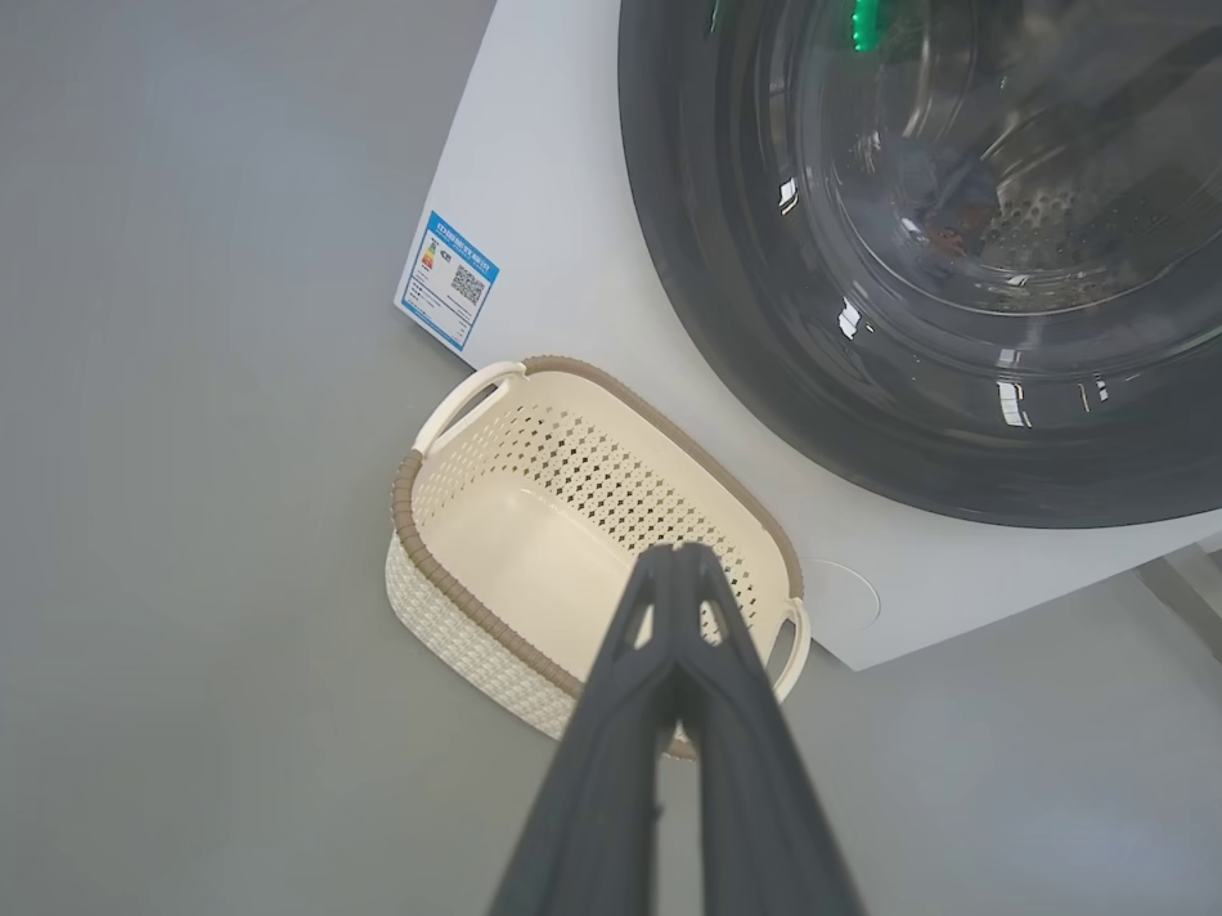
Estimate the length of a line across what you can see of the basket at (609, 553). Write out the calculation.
Physical size ≈ 24.1 cm
Endpoints: (493, 699), (696, 445)
Size in the image = √((696 − 493)² + (699 − 445)²) = 325 px
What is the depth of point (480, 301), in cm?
51.8
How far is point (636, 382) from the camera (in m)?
0.512
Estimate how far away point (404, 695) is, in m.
0.419
